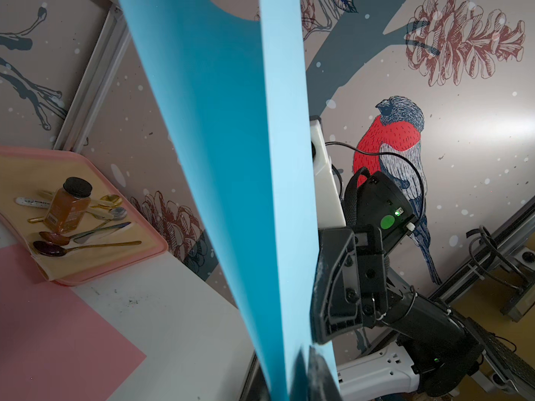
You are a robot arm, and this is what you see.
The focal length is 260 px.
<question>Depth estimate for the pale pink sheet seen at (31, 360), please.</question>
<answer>35.4 cm.</answer>
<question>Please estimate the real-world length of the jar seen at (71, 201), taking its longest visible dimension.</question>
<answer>11.2 cm.</answer>
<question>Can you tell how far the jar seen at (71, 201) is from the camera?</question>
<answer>48.7 cm.</answer>
